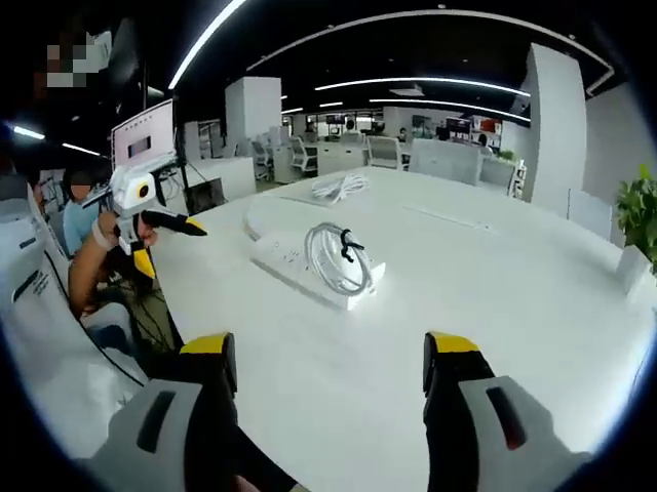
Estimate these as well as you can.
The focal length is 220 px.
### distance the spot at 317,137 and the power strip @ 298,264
500.9 centimeters.

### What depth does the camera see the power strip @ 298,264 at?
29.8 centimeters.

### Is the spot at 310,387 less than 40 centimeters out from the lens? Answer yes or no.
Yes.

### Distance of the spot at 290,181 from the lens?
382.1 centimeters.

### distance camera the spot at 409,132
457.6 centimeters.

